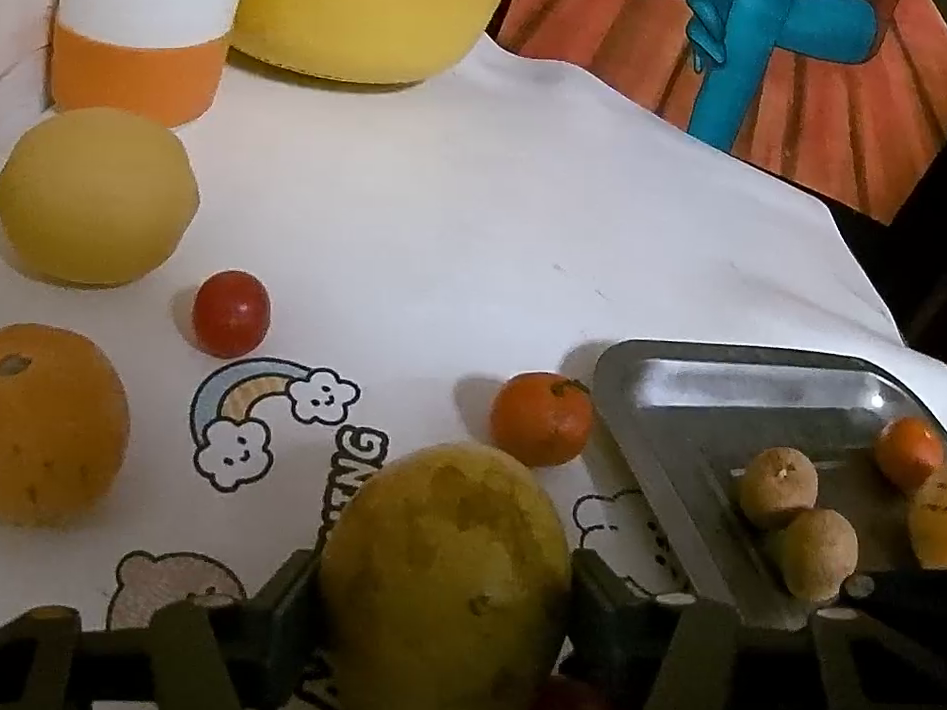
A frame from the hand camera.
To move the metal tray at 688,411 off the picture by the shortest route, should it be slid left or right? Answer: right
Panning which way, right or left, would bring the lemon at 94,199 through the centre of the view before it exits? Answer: left
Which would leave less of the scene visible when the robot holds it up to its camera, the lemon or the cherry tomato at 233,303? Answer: the lemon
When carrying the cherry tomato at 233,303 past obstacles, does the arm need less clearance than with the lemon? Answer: yes
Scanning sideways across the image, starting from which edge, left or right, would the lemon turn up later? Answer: right
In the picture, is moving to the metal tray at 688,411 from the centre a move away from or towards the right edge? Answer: towards
